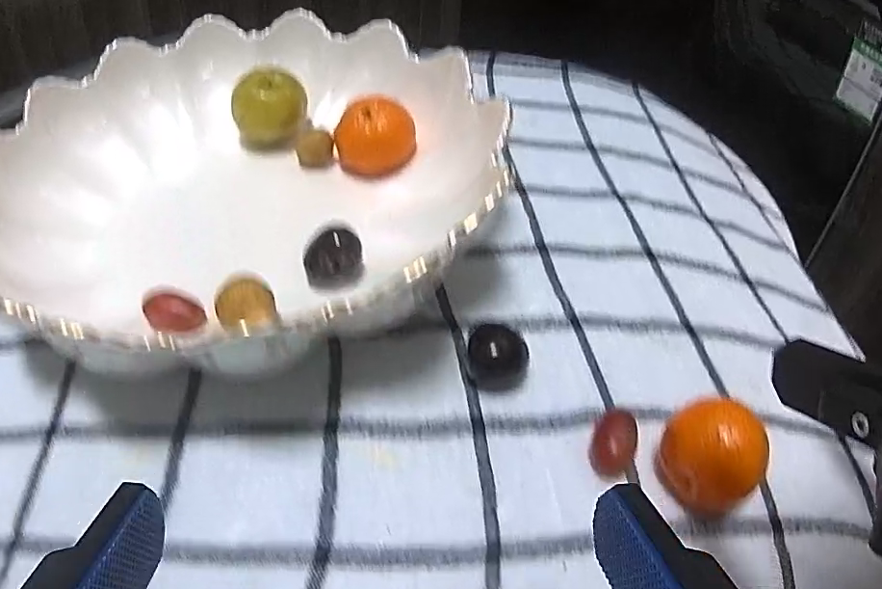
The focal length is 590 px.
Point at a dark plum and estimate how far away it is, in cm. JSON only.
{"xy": [335, 256], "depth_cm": 26.1}
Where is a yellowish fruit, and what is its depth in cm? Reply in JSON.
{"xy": [246, 302], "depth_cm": 23.8}
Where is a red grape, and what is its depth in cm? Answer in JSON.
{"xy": [174, 309], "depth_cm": 24.6}
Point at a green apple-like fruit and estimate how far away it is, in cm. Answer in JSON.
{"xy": [268, 107], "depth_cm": 32.7}
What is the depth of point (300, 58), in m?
0.362
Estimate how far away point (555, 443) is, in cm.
22.8
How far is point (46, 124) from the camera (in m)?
0.302
